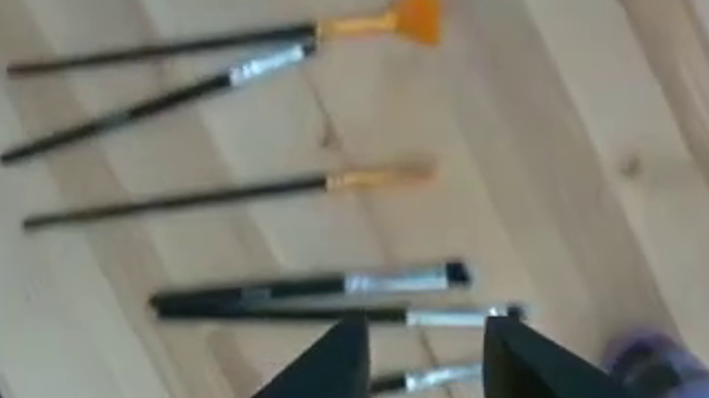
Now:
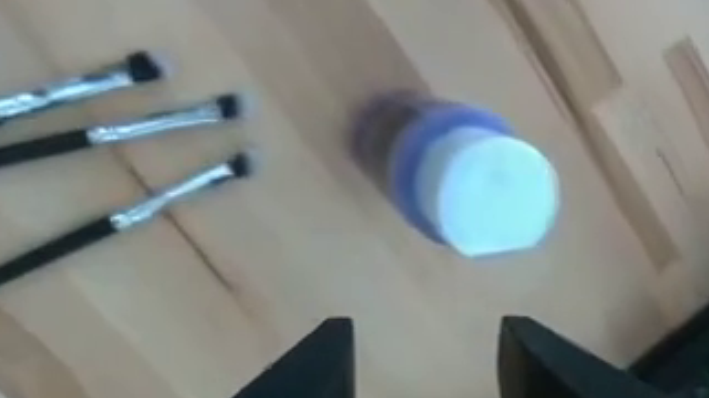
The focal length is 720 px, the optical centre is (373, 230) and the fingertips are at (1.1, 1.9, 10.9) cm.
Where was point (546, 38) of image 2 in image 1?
out of view
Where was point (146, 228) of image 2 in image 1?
[428, 396]
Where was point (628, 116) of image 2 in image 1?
out of view
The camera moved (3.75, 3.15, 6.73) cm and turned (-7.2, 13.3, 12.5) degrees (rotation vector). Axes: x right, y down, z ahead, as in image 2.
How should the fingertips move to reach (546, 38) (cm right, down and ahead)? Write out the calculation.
Match in image 1: out of view, so can't triangulate
Depth by eye ≈ 24.6 cm
Right of the camera = (x - centre x) * depth / focal length = (546 - 373) * 24.6 / 720 = 5.9 cm
Down from the camera = (y - centre y) * depth / focal length = (38 - 230) * 24.6 / 720 = -6.6 cm
Offset = (right, down, depth) - fingertips = (5.9, -6.6, 24.6) - (1.1, 1.9, 10.9) = (4.8, -8.5, 13.7) cm
Between the fingers? no
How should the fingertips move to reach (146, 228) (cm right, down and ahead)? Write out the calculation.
Match in image 1: (428, 396)
Lens distortion: small
Without the rotation = (428, 396) rotated by (7.2, -13.3, -12.5) degrees = (286, 306)
Disparity in x = 286 - 146 = 140 px
Pixels from centre = 286 - 373 = -87 px
Depth = (focal length * move right - pixels from centre * move ahead) / disparity = (720 * 3.75 - (-87) * 6.73) / 140 = (2700 - (-585.51)) / 140 = 3285.51 / 140 = 23.5 cm
Right of the camera = (x - centre x) * depth / focal length = (146 - 373) * 23.5 / 720 = -7.4 cm
Down from the camera = (y - centre y) * depth / focal length = (228 - 230) * 23.5 / 720 = -0.1 cm
Offset = (right, down, depth) - fingertips = (-7.4, -0.1, 23.5) - (1.1, 1.9, 10.9) = (-8.5, -2.0, 12.6) cm
Between the fingers? no
